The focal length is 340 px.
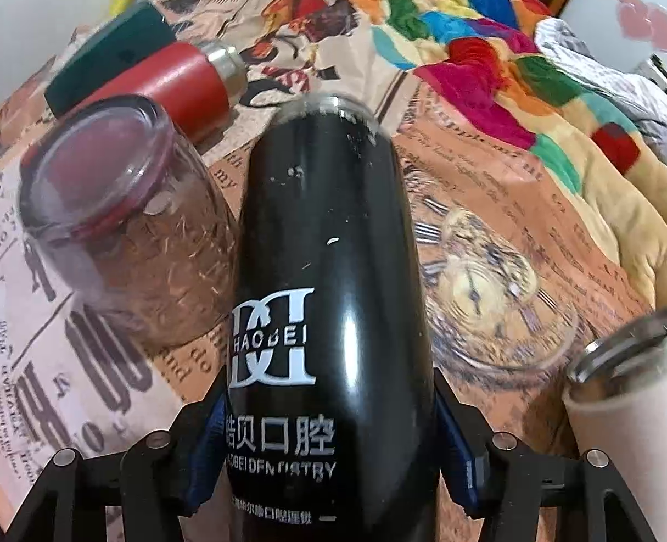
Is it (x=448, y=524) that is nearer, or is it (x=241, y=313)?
(x=241, y=313)

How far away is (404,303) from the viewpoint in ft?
0.29

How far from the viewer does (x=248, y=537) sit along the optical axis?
6.6 centimetres

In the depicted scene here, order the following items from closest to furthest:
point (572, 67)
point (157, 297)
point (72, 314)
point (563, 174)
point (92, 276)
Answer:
1. point (92, 276)
2. point (157, 297)
3. point (72, 314)
4. point (563, 174)
5. point (572, 67)

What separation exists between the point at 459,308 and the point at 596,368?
0.07 meters

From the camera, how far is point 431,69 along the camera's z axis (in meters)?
0.35

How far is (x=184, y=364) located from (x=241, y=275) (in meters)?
0.07

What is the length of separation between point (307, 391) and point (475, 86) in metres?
0.43

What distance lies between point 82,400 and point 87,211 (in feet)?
0.35

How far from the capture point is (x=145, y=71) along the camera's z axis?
0.424 feet

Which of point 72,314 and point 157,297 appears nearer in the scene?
point 157,297

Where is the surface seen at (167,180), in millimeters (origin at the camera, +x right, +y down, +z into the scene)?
(-43, -24, 79)

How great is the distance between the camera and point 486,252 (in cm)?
16.5

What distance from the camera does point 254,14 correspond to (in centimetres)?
37.5

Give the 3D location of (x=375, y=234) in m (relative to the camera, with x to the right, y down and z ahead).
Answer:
(0.011, -0.010, 0.089)

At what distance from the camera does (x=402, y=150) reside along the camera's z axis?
0.31 metres

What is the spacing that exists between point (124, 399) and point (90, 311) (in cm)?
4.8

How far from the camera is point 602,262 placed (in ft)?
0.96

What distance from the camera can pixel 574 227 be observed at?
0.946 ft

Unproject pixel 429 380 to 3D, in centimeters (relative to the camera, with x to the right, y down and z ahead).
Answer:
(2.7, 3.0, 8.7)

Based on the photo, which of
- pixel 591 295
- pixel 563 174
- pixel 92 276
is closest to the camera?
pixel 92 276

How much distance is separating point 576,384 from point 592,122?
0.50m

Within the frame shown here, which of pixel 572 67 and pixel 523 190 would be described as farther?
pixel 572 67
